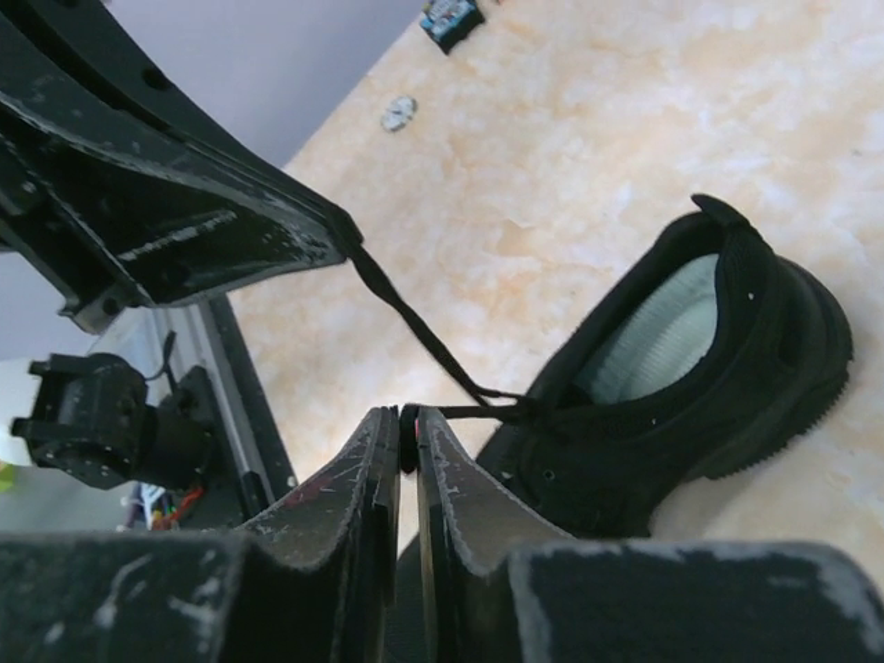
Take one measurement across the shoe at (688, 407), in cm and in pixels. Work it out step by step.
True size ≈ 10.6 cm
Endpoints: (587, 318), (754, 465)
Size in pixels = sqrt((754 - 587)^2 + (465 - 318)^2) = 222 px
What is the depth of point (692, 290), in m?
0.270
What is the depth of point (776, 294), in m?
0.227
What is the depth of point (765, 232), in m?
0.324
